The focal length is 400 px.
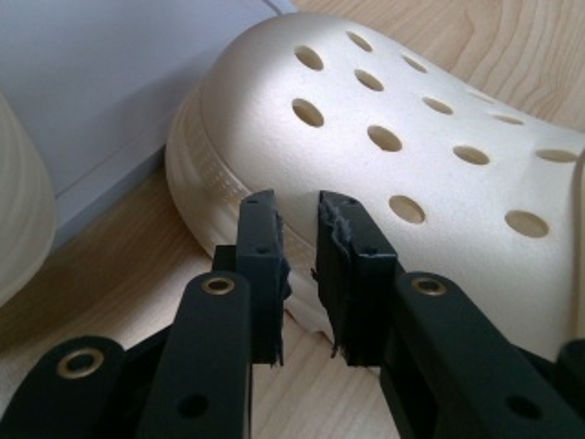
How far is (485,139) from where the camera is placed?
0.349ft

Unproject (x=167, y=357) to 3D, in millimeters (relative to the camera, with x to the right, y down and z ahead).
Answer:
(-17, 19, 54)

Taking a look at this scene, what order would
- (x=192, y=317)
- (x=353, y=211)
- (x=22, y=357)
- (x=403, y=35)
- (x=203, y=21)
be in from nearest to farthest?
(x=192, y=317)
(x=353, y=211)
(x=22, y=357)
(x=203, y=21)
(x=403, y=35)

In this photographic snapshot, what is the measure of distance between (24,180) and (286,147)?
65 millimetres

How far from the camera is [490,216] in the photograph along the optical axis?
0.10 metres

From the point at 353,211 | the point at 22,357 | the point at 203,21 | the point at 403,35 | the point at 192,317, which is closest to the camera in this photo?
the point at 192,317

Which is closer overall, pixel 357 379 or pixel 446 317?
pixel 446 317

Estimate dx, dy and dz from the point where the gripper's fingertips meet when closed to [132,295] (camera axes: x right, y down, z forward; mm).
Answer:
(-56, 25, 23)

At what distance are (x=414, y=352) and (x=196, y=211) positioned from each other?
2.87 inches

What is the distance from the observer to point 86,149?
14.0cm

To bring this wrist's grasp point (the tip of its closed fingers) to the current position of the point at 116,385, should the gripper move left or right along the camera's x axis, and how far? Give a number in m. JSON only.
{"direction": "left", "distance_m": 0.024}

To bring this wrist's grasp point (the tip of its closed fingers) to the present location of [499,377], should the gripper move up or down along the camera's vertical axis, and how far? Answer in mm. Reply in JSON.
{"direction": "down", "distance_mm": 19}

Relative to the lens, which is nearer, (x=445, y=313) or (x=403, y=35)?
(x=445, y=313)

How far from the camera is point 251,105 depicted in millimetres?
94

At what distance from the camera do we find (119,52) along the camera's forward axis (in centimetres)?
16.0

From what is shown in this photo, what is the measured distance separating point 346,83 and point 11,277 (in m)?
0.10

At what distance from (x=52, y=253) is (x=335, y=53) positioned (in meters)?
0.11

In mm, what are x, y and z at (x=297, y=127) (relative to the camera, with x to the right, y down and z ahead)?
(1, -22, 95)

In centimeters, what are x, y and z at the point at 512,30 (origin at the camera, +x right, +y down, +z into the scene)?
(14.8, -12.8, 28.0)

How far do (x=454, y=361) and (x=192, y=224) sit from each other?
91 mm

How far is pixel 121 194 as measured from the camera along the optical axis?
0.14 meters

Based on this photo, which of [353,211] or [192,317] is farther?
[353,211]

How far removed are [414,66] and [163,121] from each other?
0.09m

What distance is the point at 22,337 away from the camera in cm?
11.9

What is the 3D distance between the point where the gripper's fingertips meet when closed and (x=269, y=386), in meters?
0.06

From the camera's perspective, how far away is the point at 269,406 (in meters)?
0.14

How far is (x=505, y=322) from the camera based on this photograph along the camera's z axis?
92 millimetres
